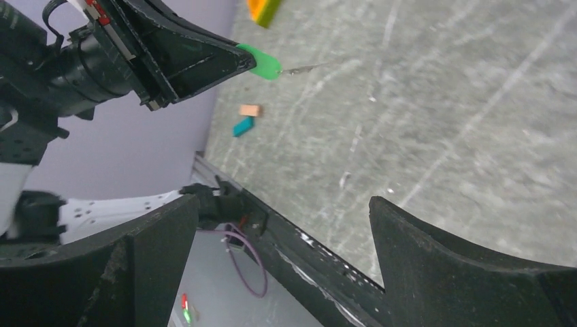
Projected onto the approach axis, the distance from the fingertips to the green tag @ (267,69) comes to 161mm.
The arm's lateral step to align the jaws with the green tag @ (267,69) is 19mm left.
